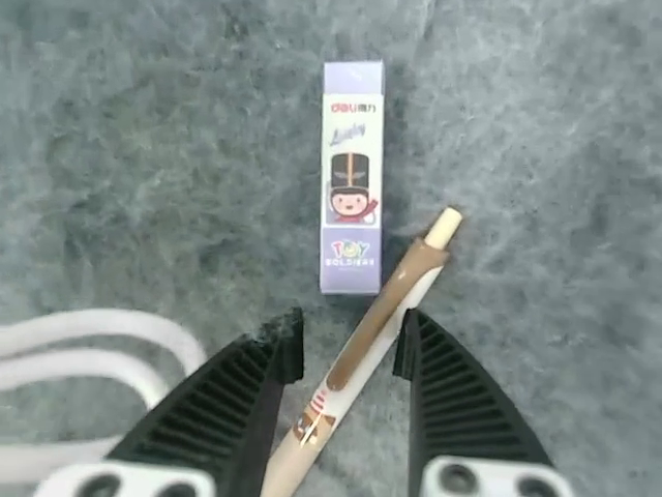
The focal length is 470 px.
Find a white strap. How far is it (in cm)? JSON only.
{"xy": [83, 325], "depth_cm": 15.3}
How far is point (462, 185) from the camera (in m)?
0.139
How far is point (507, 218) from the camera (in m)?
0.138
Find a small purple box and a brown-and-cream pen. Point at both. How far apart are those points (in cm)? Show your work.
Small purple box: at (352, 176), depth ≈ 12.5 cm
Brown-and-cream pen: at (411, 270), depth ≈ 13.2 cm
Gap across the image ≈ 3.1 cm
Depth gap = 13.2 − 12.5 = 0.7 cm
Distance = √(gap across the image² + depth gap²) = √(3.1² + 0.7²) = 3.2 cm
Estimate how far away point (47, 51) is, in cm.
15.7
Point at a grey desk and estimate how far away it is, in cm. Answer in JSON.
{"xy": [124, 124], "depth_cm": 15.2}
